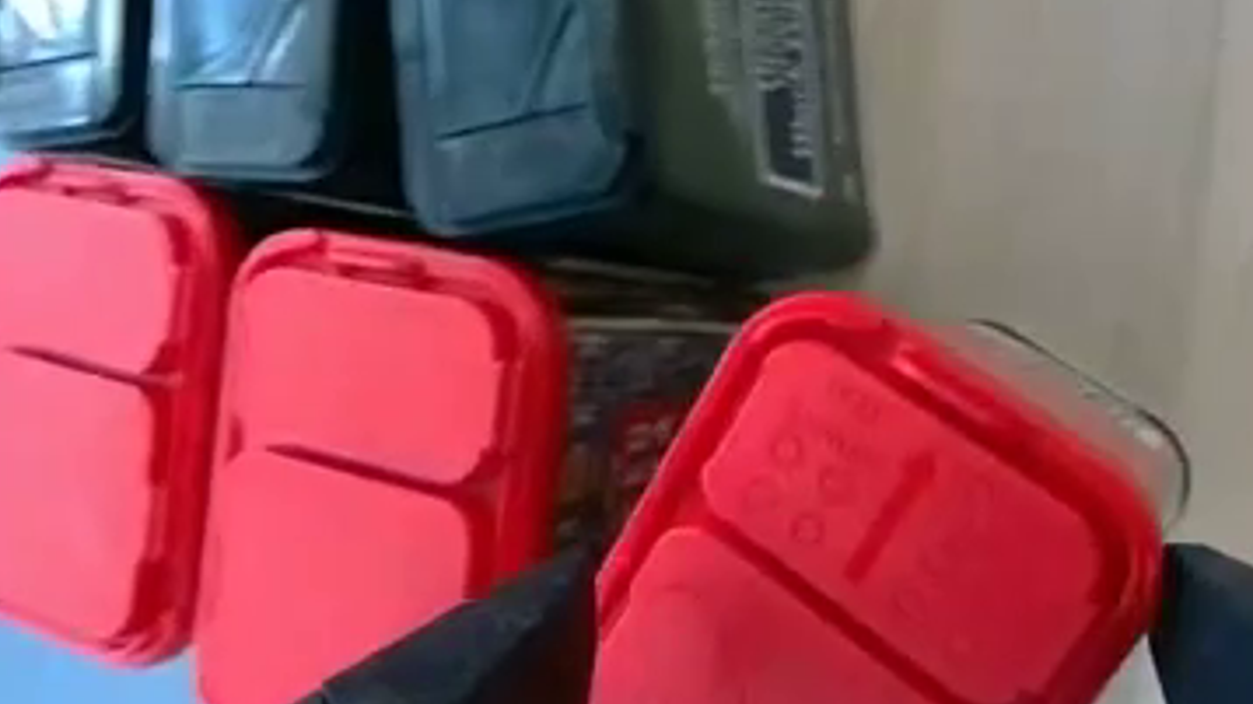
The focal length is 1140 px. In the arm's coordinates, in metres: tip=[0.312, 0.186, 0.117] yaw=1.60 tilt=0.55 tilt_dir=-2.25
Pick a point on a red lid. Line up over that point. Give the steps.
Red lid: pixel (701, 509)
Going straight down, the gripper lands at: (882, 595)
Gap right in the picture ≈ -0.013 m
Gap up in the picture ≈ 0.009 m
Picture right, in the arm's axes = (cos(yaw), sin(yaw)) = (cos(1.60), sin(1.60)) = (-0.029, 1.000)
Picture up, in the arm's axes = (-sin(yaw), cos(yaw)) = (-1.000, -0.029)
Move = gap right × picture right + gap up × picture up = -0.013 × (-0.029, 1.000) + 0.009 × (-1.000, -0.029) = (-0.009, -0.013) m
New position = tip + move = (0.312, 0.186) + (-0.009, -0.013) = (0.303, 0.173) m
Distance to move = √((-0.009)² + (-0.013)²) = 0.016 m
Lined up before the move (within 0.02 m)? 0.016 < 0.02, so yes
